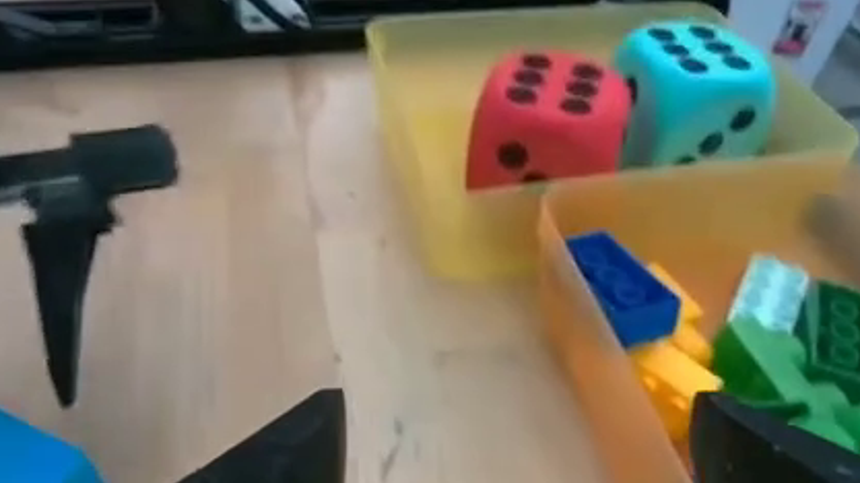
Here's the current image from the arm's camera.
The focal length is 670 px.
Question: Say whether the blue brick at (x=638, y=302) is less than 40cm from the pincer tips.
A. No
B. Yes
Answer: B

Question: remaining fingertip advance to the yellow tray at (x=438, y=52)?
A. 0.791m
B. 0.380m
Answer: B

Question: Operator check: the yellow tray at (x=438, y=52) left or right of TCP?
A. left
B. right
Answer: A

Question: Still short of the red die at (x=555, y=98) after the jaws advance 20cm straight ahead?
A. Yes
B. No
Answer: A

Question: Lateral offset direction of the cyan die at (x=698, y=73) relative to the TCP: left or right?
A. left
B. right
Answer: B

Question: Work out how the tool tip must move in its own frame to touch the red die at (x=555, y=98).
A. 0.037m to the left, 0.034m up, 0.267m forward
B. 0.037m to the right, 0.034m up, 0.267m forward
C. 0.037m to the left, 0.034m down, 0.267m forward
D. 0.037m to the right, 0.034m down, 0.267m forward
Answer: B

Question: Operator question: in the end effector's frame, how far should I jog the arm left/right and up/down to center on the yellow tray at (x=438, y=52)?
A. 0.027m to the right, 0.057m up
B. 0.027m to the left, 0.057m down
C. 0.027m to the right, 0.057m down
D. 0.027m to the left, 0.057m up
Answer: D

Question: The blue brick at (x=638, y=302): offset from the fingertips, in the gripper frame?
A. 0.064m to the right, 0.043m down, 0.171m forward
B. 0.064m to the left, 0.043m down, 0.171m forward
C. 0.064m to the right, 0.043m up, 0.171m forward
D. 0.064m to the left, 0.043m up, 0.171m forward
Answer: A

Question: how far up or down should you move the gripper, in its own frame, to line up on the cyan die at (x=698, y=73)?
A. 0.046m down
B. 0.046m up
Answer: B

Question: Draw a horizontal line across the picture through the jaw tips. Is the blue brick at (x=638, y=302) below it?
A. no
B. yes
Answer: A

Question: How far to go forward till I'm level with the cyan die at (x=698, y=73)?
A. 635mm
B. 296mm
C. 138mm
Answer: B

